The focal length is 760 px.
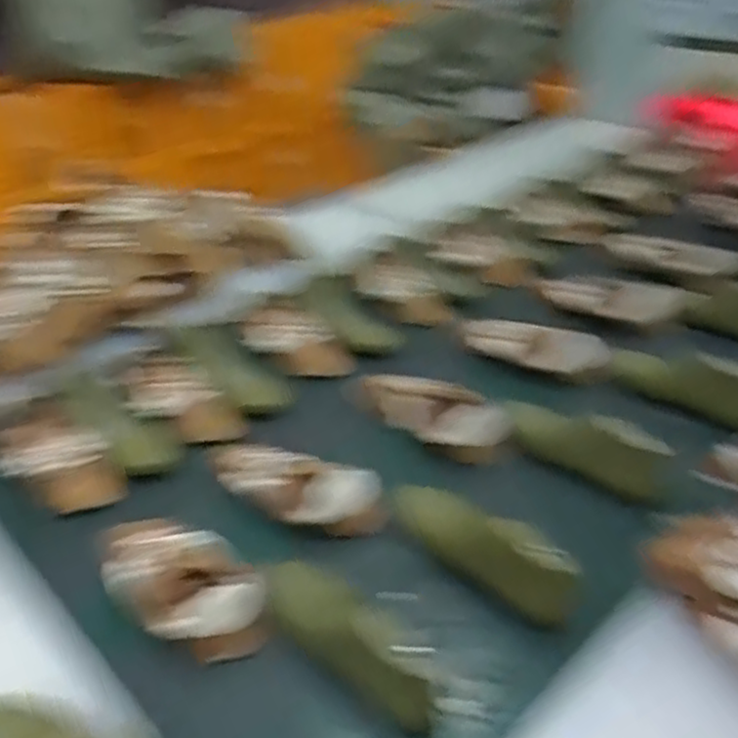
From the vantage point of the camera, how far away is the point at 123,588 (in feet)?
2.585

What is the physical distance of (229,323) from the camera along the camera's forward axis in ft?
4.043

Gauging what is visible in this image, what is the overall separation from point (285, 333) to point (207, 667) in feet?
1.882

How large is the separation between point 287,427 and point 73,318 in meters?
0.359

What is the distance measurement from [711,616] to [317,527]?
44.3cm

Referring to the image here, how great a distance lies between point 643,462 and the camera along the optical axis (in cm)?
93.3

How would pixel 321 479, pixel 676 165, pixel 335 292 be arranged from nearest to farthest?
pixel 321 479 < pixel 335 292 < pixel 676 165

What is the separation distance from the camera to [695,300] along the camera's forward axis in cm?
131.9

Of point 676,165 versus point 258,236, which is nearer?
point 258,236

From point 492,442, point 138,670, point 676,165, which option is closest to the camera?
point 138,670

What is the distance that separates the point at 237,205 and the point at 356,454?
506 mm

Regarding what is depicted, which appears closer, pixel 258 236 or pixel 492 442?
pixel 492 442

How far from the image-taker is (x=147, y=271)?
1.261 meters

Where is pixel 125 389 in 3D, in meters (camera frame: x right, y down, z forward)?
(-0.353, 0.030, 1.106)

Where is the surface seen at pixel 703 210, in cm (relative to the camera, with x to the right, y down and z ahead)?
(82.3, -39.1, 188.1)

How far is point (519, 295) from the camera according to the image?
56.39 inches

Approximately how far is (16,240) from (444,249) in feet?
2.515

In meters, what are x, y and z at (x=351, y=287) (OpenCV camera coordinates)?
(-0.030, -0.144, 1.349)

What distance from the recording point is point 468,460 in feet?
3.442

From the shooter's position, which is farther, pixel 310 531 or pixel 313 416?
pixel 313 416

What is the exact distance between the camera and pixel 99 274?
124.8 centimetres

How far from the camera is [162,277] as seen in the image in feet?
4.157

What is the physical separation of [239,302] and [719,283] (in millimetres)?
834
